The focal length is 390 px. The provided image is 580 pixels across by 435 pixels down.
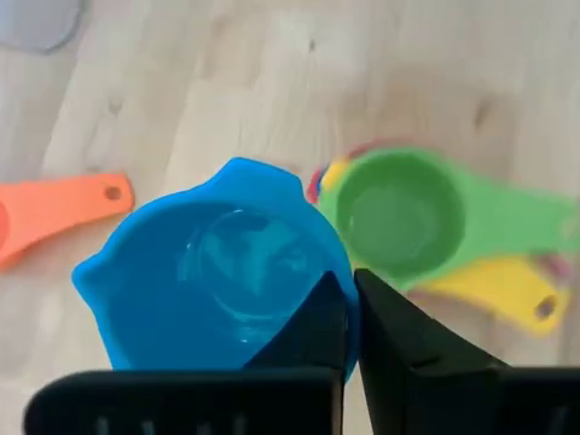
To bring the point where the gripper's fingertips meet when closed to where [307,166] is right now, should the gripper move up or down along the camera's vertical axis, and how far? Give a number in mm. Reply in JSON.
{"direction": "up", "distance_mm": 55}

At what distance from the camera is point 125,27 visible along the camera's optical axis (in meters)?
0.302

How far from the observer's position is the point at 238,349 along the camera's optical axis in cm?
12.1

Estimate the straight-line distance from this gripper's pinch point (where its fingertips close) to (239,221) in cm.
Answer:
4.0

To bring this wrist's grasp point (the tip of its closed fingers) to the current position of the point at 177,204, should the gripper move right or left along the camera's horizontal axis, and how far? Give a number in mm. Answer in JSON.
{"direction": "left", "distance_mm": 47}

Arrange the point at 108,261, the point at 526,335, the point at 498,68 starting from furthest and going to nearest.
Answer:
1. the point at 498,68
2. the point at 526,335
3. the point at 108,261

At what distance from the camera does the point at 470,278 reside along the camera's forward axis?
19.0cm

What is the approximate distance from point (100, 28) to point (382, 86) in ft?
0.711

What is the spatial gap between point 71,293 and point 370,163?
0.724ft

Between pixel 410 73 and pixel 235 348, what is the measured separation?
0.753ft

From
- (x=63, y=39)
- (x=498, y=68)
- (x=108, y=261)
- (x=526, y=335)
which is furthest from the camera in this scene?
(x=63, y=39)

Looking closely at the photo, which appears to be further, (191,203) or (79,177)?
(79,177)

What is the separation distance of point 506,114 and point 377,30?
10.8cm

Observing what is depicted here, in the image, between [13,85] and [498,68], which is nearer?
[498,68]

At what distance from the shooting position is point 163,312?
0.117 metres

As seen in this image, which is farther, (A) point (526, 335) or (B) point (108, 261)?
(A) point (526, 335)

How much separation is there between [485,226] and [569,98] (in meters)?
0.142

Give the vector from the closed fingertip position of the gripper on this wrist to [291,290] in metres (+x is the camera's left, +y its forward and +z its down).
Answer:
(0.016, 0.015, 0.003)

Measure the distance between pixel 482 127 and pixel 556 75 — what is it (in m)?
0.064

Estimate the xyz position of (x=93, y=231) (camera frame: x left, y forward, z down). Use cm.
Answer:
(13.7, 28.2, 1.0)

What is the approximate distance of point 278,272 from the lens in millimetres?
124

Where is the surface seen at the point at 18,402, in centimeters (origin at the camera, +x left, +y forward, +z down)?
(18.2, 27.0, 12.5)

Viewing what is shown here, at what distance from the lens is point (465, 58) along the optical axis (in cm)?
26.7

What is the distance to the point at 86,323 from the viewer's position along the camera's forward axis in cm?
27.3

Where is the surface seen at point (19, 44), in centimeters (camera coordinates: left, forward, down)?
(20.5, 30.9, -13.2)

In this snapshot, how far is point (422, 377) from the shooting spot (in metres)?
0.053

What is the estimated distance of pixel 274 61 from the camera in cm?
28.4
